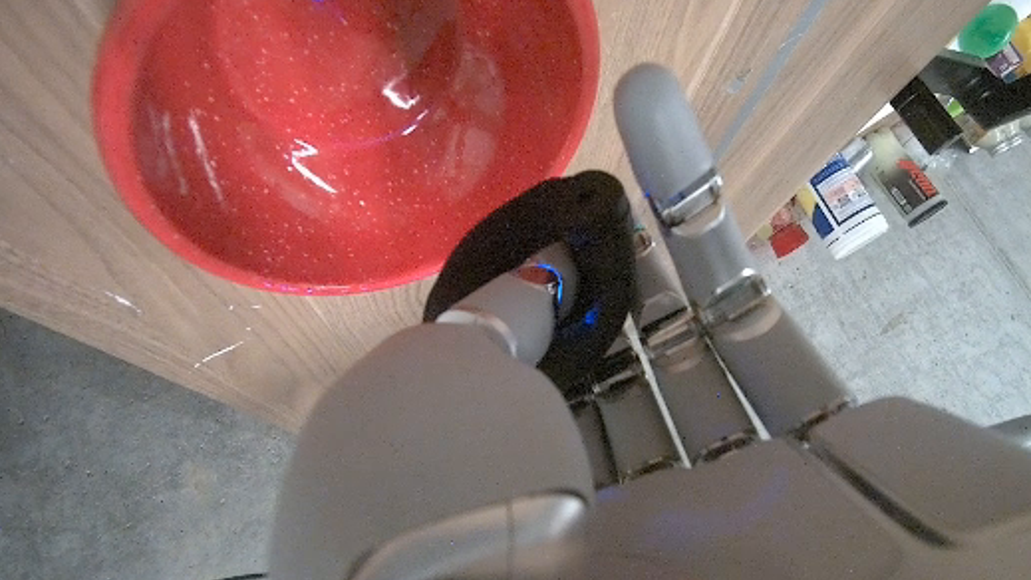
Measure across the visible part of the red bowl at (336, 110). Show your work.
Actual size ≈ 15.7 cm
Edges: (98, 136), (581, 136)
Apparent size = 581 − 98 = 483 px
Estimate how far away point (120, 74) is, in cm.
9.8
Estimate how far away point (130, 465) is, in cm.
73.6
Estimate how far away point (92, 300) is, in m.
0.220
